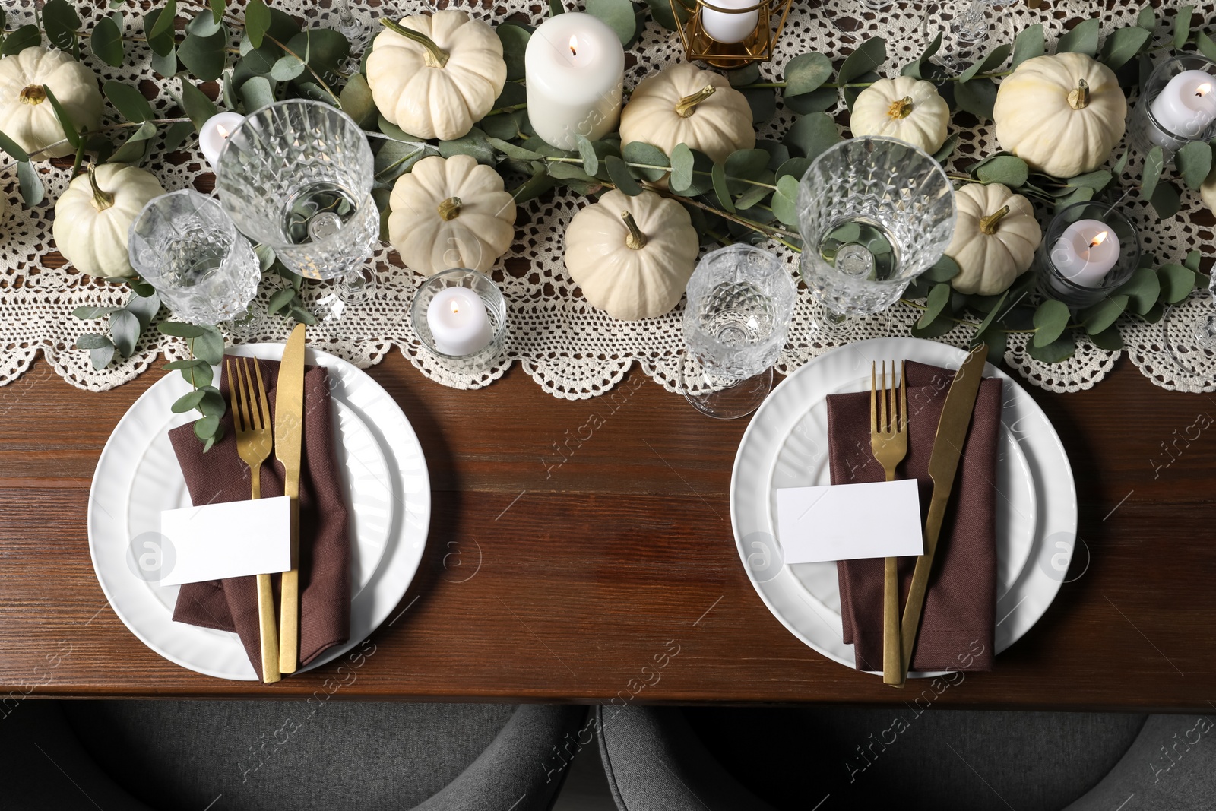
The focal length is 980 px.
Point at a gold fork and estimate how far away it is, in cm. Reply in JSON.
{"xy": [889, 458], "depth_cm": 71.6}
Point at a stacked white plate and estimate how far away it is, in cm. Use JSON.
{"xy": [806, 464], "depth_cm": 72.6}
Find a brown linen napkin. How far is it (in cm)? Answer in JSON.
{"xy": [313, 530], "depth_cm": 70.9}
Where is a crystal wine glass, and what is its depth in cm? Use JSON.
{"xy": [305, 191], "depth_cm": 75.0}
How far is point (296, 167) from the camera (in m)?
0.740
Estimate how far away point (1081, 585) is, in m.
0.726
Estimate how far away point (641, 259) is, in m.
0.717
